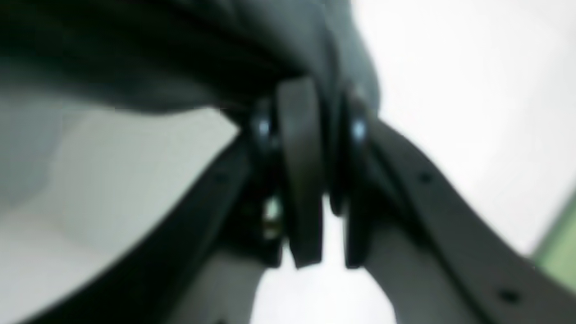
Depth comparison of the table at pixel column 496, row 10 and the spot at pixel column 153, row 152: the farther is the table at pixel column 496, row 10.
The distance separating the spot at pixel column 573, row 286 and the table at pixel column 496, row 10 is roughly 23.8 cm.
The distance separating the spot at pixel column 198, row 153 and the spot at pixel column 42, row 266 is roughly 8.3 cm.
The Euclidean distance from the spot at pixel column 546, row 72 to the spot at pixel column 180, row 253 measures 31.8 cm.
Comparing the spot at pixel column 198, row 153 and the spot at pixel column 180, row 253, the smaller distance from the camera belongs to the spot at pixel column 180, row 253.
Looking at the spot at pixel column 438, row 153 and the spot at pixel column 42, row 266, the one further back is the spot at pixel column 438, row 153.
